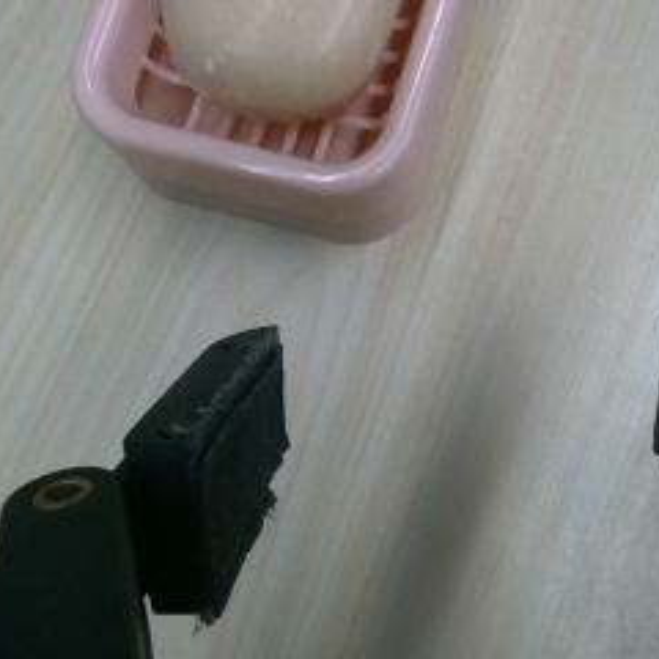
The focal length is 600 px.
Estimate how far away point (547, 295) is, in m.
0.162
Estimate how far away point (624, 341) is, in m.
0.160
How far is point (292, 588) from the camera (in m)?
0.152
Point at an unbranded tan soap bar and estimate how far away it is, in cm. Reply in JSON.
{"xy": [275, 56], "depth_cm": 13.1}
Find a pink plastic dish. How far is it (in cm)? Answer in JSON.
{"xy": [325, 177], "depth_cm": 13.4}
